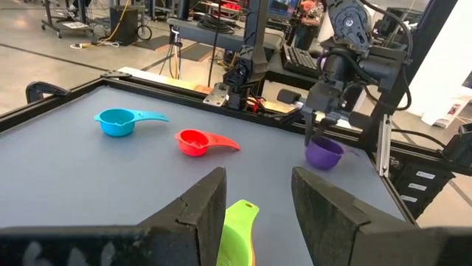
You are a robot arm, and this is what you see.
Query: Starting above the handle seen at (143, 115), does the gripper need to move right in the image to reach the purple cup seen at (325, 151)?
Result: yes
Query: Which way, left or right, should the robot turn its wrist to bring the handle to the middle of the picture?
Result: left
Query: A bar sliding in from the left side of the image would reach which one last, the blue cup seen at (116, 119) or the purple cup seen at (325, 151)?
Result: the purple cup
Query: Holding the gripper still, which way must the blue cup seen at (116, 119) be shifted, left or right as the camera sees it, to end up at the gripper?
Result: right
